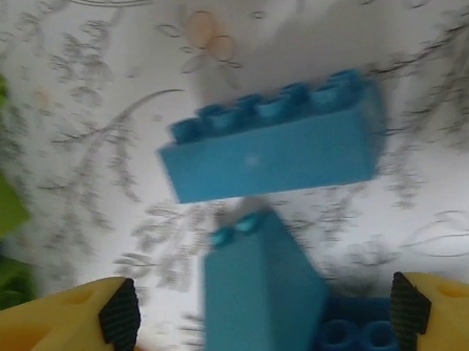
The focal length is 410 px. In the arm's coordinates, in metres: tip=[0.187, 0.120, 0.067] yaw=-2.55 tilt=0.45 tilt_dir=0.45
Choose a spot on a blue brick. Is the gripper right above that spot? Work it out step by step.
Blue brick: pixel (301, 138)
Spot straight below the gripper: (332, 184)
Offset right in the picture ~ 0.000 m
Offset up in the picture ~ 0.028 m
Picture right, in the arm's axes = (cos(yaw), sin(yaw)) = (cos(-2.55), sin(-2.55)) = (-0.830, -0.558)
Picture up, in the arm's axes = (-sin(yaw), cos(yaw)) = (0.558, -0.830)
Move = offset right * picture right + offset up * picture up = 0.000 * (-0.830, -0.558) + 0.028 * (0.558, -0.830) = (0.016, -0.023) m
Target = tip + move = (0.187, 0.120) + (0.016, -0.023) = (0.203, 0.097) m
Distance to move = sqrt(0.016**2 + (-0.023)**2) = 0.028 m
Lined up (within 0.02 m)? 0.028 >= 0.02, so no
